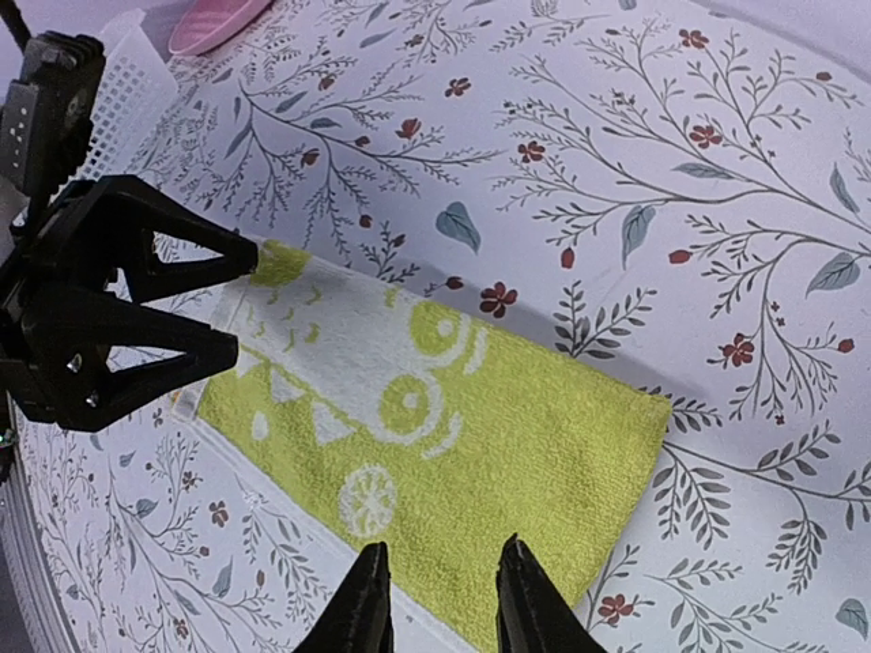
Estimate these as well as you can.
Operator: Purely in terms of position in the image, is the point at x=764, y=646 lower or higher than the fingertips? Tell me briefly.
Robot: The point at x=764, y=646 is lower in the image.
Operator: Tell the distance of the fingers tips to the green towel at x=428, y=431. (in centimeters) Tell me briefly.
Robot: 9.6 centimetres in a straight line.
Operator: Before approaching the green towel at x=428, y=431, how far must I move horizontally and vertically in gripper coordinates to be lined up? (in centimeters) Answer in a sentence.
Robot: It's 0.5 centimetres left and 3.4 centimetres down in the gripper's frame.
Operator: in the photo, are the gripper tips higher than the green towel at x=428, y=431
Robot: No.
